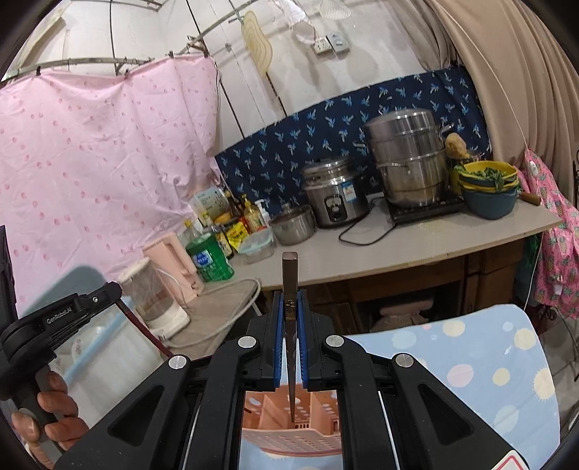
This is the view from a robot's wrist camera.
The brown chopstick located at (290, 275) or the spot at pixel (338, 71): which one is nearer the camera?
the brown chopstick located at (290, 275)
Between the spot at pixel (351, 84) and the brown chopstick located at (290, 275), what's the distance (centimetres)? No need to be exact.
118 centimetres
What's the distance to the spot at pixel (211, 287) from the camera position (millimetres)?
760 millimetres
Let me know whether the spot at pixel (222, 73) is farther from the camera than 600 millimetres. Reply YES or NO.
YES
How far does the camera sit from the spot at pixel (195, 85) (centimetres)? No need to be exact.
93 centimetres
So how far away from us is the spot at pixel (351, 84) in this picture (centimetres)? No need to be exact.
90 centimetres
